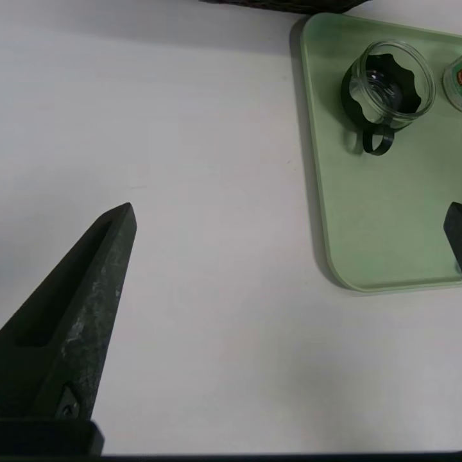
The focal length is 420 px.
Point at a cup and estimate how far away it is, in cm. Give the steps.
Pixel: (389, 87)
Edge pixels: (353, 122), (421, 56)
Span in the image = √((421 - 353)² + (122 - 56)²) = 95 px
Real span ≈ 8.5 cm
Distance = focal length × real span / span in the image = 420 × 8.5 / 95 = 37.6 cm
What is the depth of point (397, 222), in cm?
38.1
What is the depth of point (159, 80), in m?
0.34
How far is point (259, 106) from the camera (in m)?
0.36
